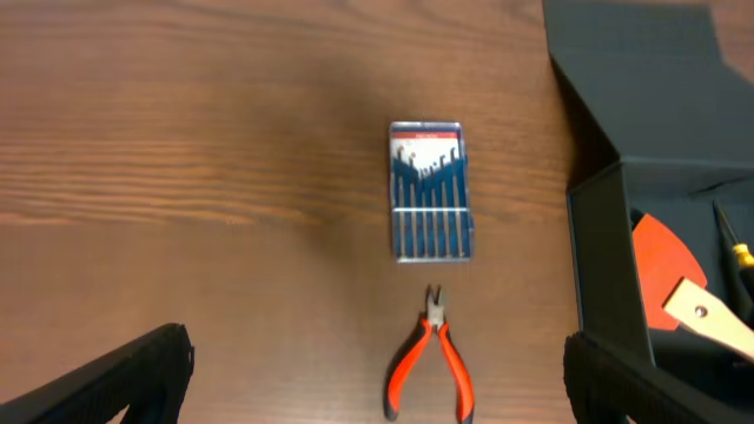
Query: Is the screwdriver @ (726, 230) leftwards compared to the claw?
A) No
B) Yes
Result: A
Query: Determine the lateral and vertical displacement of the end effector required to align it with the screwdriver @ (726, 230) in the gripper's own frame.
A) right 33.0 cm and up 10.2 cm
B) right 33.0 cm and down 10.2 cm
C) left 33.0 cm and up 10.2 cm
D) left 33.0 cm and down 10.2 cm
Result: B
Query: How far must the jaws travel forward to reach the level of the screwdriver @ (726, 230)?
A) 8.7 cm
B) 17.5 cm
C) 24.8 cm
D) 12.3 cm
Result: C
